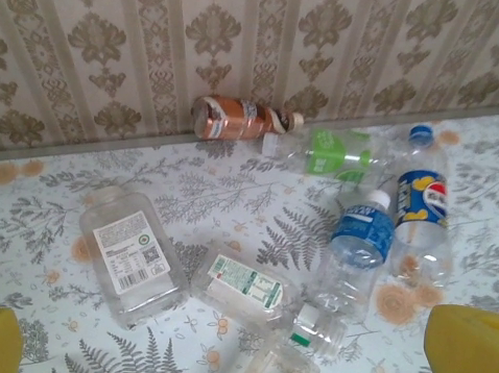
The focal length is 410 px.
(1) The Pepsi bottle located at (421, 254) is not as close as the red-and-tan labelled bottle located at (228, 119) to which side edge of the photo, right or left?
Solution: Left.
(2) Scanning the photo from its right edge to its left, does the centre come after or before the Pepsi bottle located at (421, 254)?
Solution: After.
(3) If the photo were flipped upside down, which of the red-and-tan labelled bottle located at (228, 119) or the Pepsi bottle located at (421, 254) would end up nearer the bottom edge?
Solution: The red-and-tan labelled bottle.
